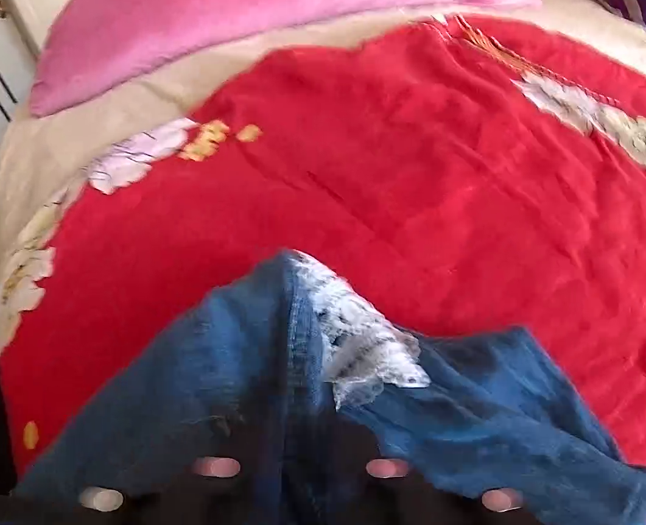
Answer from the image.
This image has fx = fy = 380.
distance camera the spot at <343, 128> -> Roughly 249 mm from the viewpoint.
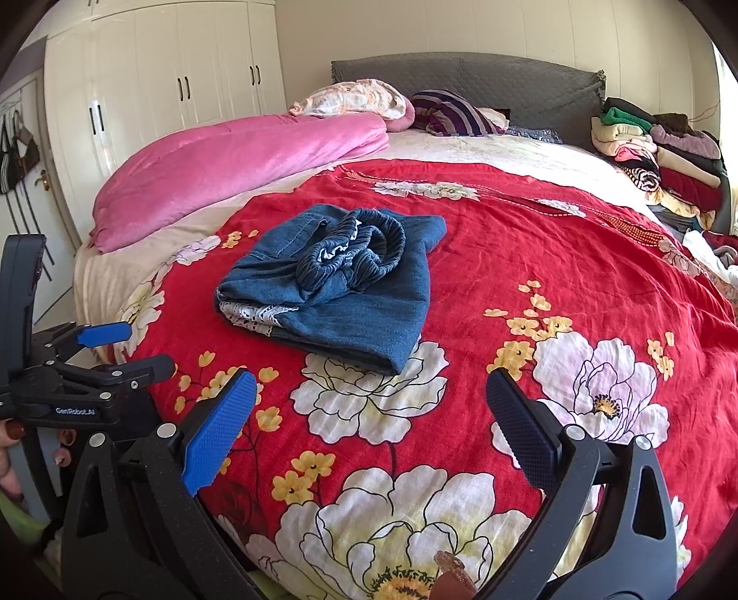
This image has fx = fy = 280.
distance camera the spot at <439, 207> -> Roughly 418 mm from the viewpoint.
